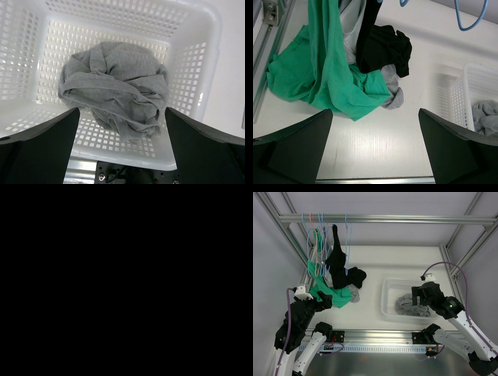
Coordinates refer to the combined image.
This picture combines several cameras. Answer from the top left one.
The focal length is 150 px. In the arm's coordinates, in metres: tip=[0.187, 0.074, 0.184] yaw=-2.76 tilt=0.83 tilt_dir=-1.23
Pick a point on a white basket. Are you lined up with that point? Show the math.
White basket: at (193, 27)
Where the gripper would land if lowered straight down: (119, 101)
Error right in the picture: about 0.125 m
Error up in the picture: about 0.123 m
Picture right, in the arm's axes = (cos(yaw), sin(yaw)) = (cos(-2.76), sin(-2.76)) = (-0.928, -0.372)
Picture up, in the arm's axes = (-sin(yaw), cos(yaw)) = (0.372, -0.928)
Move = error right * picture right + error up * picture up = 0.125 * (-0.928, -0.372) + 0.123 * (0.372, -0.928) = (-0.070, -0.161) m
Target = tip + move = (0.187, 0.074) + (-0.070, -0.161) = (0.117, -0.087) m
Distance to move = sqrt((-0.070)^2 + (-0.161)^2) = 0.176 m
Lined up (within 0.02 m)? 0.176 >= 0.02, so no
